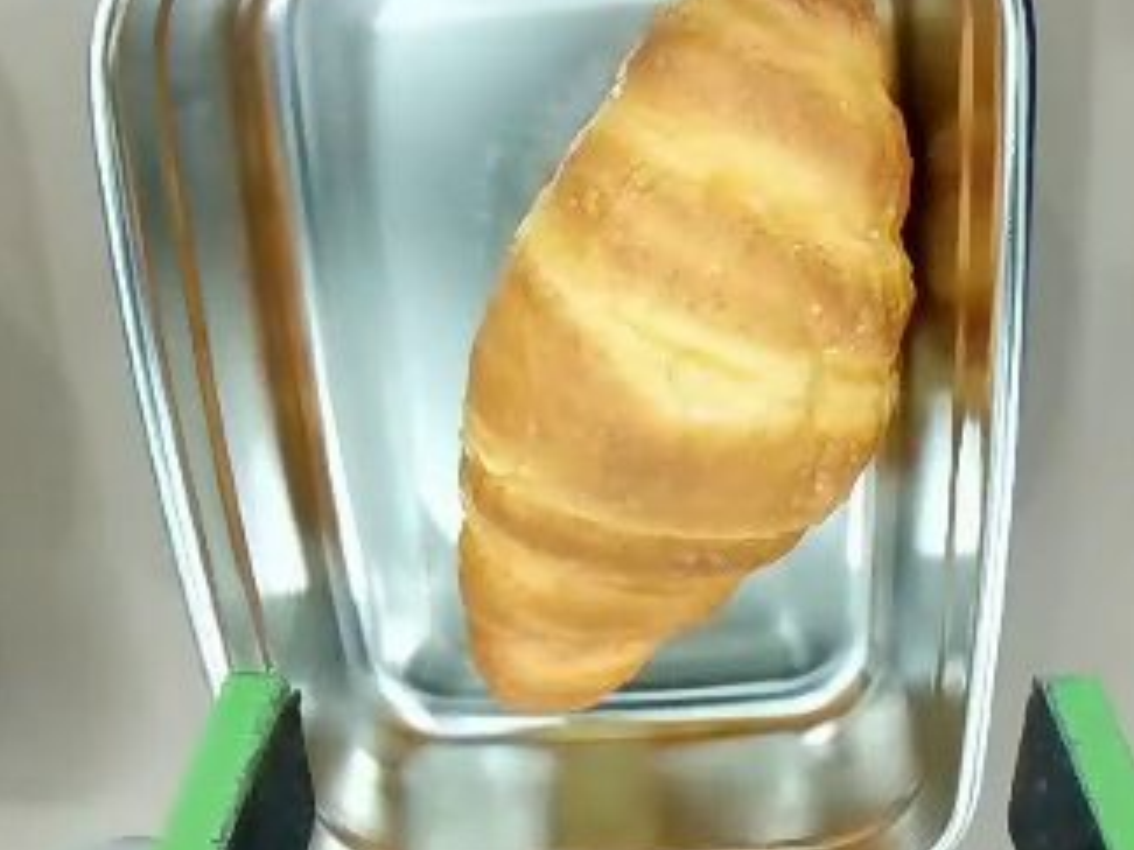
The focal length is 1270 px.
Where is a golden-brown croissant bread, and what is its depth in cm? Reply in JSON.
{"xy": [680, 376], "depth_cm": 18.4}
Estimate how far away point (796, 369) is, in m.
0.19
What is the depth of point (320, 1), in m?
0.21
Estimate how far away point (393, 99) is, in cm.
21.6
